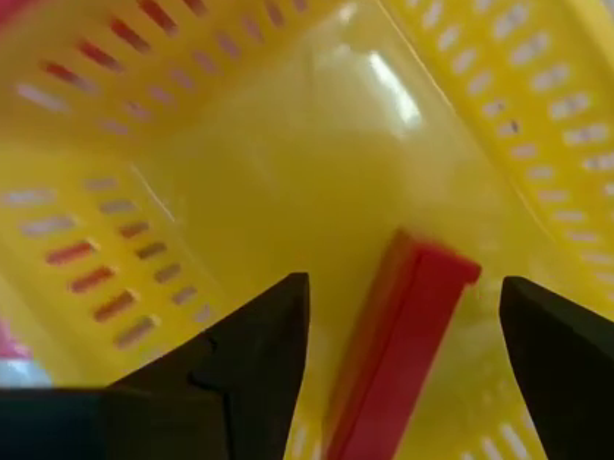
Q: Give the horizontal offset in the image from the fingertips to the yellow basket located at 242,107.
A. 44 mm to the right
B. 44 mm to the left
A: B
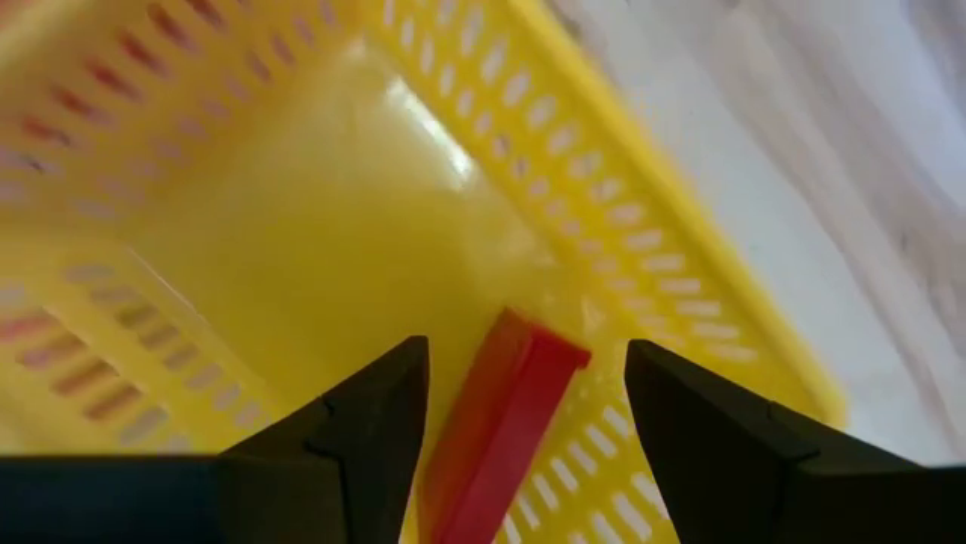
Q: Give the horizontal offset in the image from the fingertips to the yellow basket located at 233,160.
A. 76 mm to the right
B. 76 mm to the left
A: B
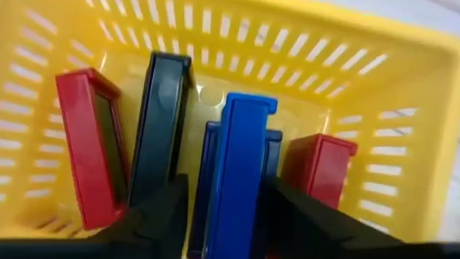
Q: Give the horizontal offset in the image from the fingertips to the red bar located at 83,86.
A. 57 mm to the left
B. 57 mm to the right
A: A
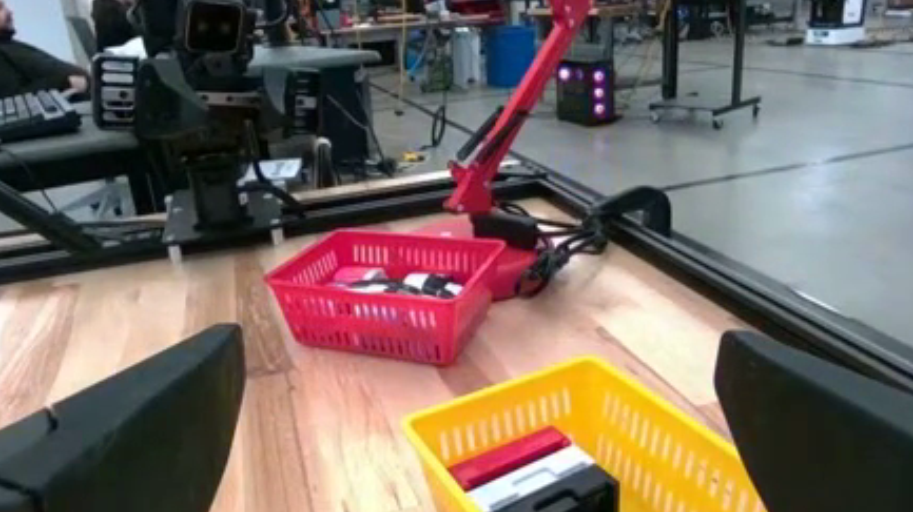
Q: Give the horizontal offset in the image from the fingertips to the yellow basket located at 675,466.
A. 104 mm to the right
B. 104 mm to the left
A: A
